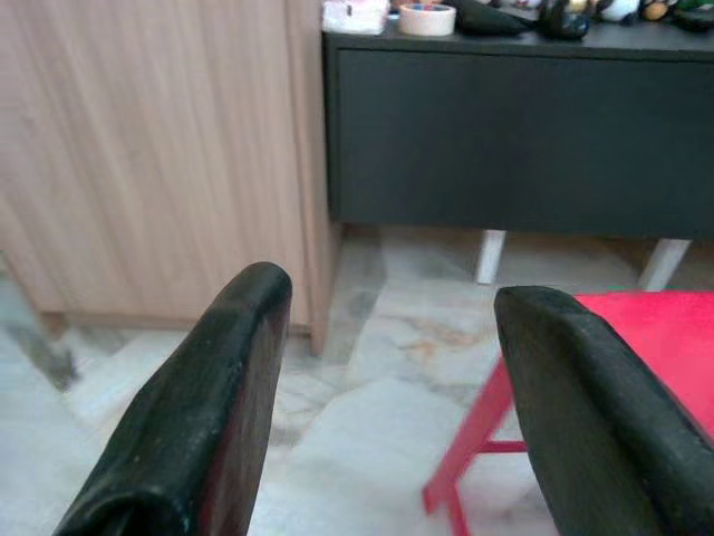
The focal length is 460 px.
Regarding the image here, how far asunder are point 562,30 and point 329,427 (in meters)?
0.775

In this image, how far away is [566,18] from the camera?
28.76 inches

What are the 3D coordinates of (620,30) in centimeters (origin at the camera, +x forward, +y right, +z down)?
(80.6, 46.6, -42.2)

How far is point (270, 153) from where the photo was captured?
0.644 meters

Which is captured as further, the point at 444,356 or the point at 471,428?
the point at 444,356

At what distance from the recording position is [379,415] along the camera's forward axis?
80.6 centimetres

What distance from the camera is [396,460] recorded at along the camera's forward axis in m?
0.739

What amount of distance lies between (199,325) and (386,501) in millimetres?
711

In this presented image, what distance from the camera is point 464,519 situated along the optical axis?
570mm

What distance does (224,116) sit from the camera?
61.4 cm

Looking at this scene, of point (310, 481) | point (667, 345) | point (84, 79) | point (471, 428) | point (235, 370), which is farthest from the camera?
point (310, 481)

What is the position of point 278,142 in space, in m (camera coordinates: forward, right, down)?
(0.634, -0.117, -0.173)

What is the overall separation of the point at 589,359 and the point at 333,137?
772mm

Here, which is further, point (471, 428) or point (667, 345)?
point (471, 428)

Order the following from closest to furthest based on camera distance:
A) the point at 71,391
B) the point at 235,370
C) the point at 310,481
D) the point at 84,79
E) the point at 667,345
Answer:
the point at 235,370 < the point at 667,345 < the point at 84,79 < the point at 310,481 < the point at 71,391

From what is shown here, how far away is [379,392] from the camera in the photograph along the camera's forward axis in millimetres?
845

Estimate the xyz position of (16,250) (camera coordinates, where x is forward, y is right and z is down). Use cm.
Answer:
(77.8, -60.3, -2.5)

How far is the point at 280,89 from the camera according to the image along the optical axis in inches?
23.14

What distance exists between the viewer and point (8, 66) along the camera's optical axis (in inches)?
23.18

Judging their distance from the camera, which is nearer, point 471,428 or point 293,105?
point 471,428

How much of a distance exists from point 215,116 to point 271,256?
0.787 feet

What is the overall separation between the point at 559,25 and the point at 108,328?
1030mm

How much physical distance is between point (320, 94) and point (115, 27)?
0.295 m
